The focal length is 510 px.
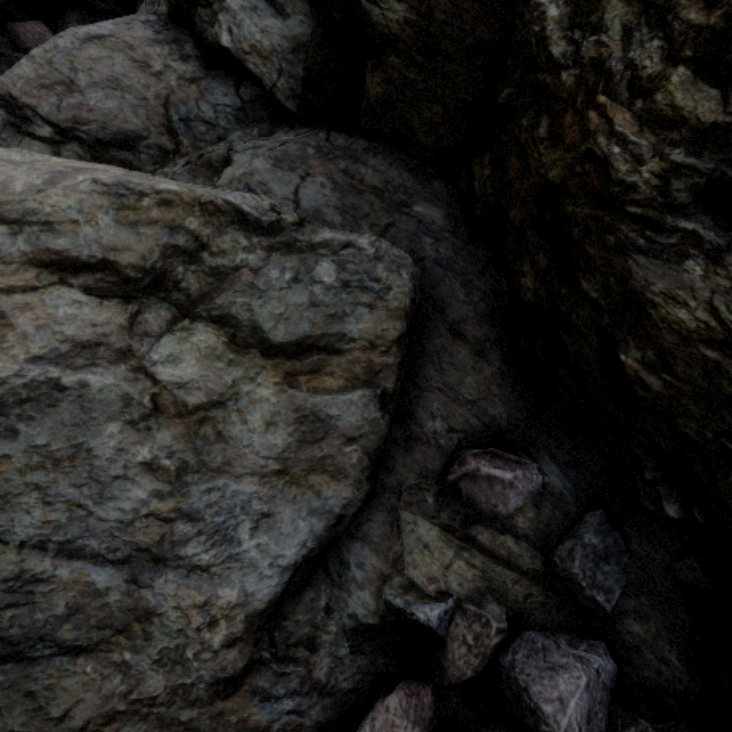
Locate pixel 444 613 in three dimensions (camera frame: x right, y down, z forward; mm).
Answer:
(524, 1582, 3365)

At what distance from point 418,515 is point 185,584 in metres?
1.48

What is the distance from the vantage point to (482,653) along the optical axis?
3251mm

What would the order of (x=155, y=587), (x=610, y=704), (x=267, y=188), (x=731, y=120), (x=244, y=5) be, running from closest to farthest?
(x=731, y=120) < (x=155, y=587) < (x=610, y=704) < (x=267, y=188) < (x=244, y=5)

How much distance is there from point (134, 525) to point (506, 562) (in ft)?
7.55

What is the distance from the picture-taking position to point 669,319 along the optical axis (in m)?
2.67

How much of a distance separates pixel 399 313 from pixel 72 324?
194cm

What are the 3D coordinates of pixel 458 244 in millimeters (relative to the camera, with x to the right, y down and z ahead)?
(838, -1085, 4410)

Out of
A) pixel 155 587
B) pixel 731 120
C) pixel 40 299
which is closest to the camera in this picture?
pixel 731 120

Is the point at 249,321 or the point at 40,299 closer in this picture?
the point at 40,299

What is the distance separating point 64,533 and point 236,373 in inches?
45.0

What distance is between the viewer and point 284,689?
10.5 feet

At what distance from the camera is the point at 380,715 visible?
122 inches

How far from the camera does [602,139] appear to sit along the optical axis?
259cm

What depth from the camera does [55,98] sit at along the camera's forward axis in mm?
5930

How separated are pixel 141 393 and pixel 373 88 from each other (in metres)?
3.49

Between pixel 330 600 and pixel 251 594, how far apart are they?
1.87 ft

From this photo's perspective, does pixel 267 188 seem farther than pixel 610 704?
Yes

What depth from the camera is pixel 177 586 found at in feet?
9.63

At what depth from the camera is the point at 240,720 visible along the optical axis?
121 inches

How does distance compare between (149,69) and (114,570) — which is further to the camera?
(149,69)

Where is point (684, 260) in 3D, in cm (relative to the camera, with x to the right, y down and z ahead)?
(180, -59, 267)

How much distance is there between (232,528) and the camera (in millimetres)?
3089
